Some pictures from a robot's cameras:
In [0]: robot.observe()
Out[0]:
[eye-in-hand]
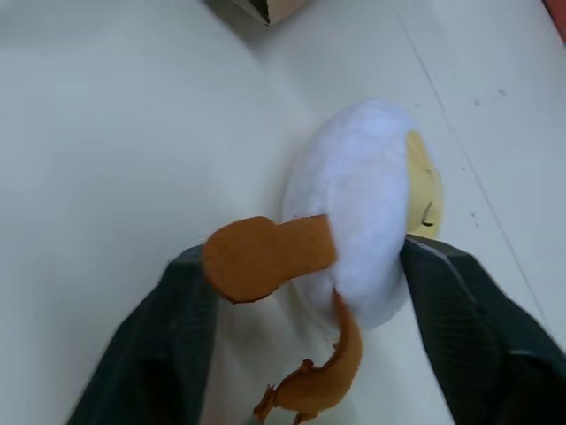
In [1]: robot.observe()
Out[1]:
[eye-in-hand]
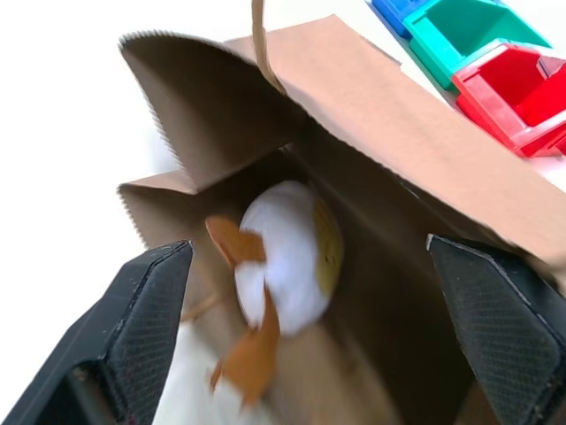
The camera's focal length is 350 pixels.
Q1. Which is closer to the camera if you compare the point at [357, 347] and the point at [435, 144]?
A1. The point at [435, 144] is closest.

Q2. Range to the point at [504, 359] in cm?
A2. Estimated at 6.7 cm.

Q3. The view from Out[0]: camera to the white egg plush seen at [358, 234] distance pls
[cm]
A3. I'd say 8.7 cm.

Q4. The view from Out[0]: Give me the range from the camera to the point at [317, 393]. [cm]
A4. Depth: 8.5 cm.

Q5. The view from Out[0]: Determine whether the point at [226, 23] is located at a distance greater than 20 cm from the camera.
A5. no

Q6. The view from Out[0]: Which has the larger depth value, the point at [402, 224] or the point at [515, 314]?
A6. I'd go with the point at [402, 224].

